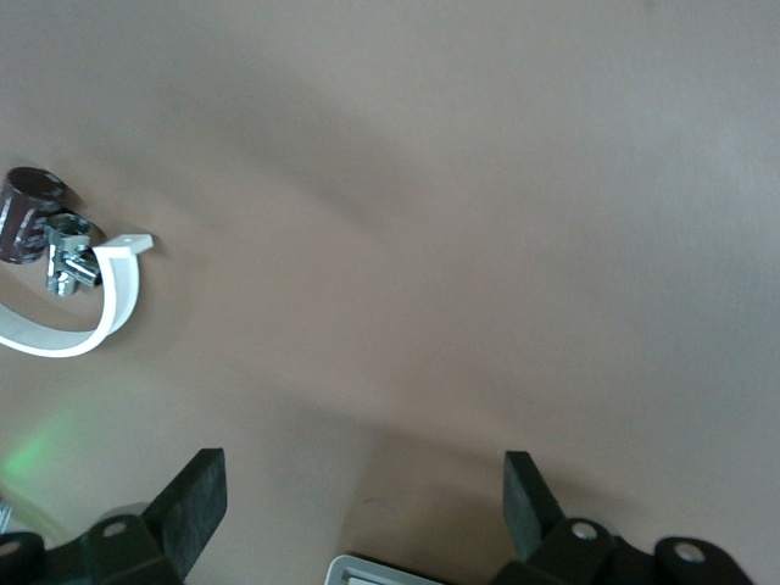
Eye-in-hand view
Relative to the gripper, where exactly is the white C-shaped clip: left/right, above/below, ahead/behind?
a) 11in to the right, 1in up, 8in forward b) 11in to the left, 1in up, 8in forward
b) 11in to the left, 1in up, 8in forward

